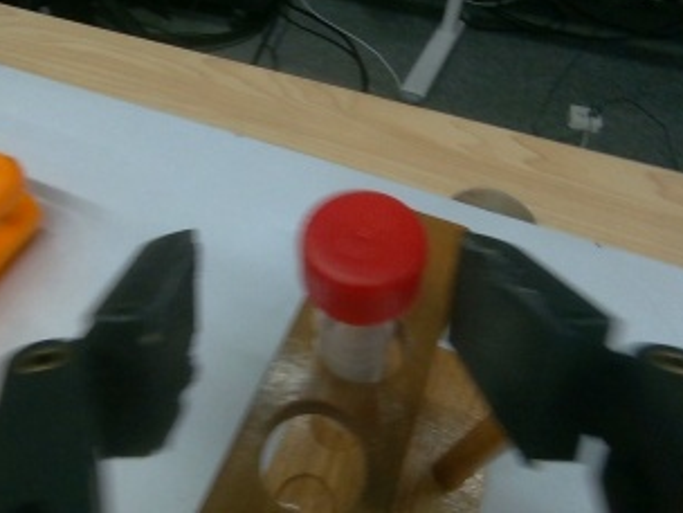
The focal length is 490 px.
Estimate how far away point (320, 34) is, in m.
1.555
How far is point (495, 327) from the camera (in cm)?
8.0
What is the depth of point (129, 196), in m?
0.266
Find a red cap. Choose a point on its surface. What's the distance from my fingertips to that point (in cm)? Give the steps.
Where the fingertips would meet: pixel (314, 271), depth ≈ 11.2 cm
Red cap: pixel (358, 280), depth ≈ 8.0 cm
Ahead = object depth - fingertip depth = 8.0 - 11.2 = -3.2 cm
Right of the fingertips ≈ 0.5 cm
Down from the fingertips ≈ 0.0 cm
Total distance = √(ahead² + right² + down²) = √((-3.2)² + 0.5² + 0.0²) = 3.2 cm
